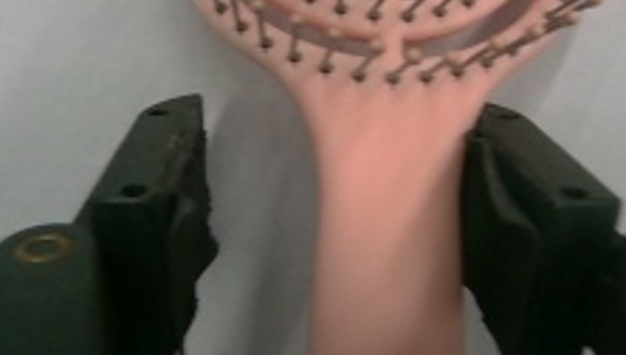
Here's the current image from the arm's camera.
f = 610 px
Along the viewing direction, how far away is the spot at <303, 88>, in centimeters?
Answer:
approx. 8.8 cm
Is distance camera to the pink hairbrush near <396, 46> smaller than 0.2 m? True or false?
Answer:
true
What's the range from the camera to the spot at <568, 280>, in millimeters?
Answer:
approx. 75 mm
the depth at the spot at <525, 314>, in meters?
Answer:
approx. 0.076 m
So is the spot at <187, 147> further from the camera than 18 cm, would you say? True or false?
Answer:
false
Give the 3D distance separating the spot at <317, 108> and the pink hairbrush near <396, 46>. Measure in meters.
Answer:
approx. 0.015 m
